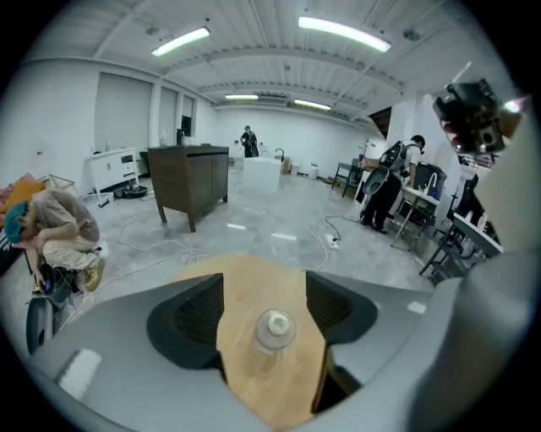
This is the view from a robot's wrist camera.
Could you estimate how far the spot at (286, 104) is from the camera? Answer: Roughly 399.8 cm from the viewpoint.
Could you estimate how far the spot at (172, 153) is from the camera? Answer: Roughly 78.5 cm from the viewpoint.
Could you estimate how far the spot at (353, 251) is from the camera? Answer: Roughly 119.2 cm from the viewpoint.
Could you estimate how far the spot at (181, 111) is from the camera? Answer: Roughly 297.4 cm from the viewpoint.
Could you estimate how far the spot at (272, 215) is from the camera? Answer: Roughly 163.9 cm from the viewpoint.
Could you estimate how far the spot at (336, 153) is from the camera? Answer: Roughly 488.9 cm from the viewpoint.
